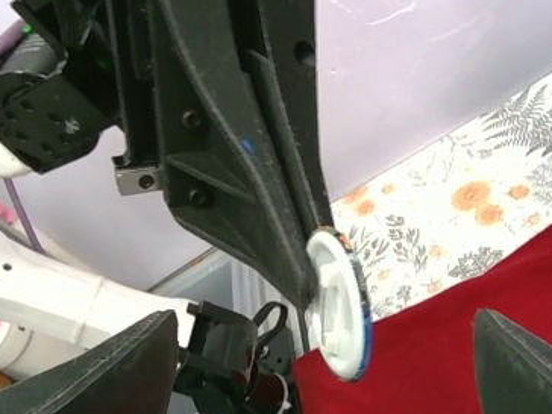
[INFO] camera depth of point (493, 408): 12 centimetres
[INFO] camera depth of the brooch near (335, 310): 16 centimetres
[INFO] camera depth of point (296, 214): 18 centimetres
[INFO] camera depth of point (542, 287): 50 centimetres
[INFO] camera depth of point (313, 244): 17 centimetres
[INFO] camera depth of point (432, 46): 73 centimetres
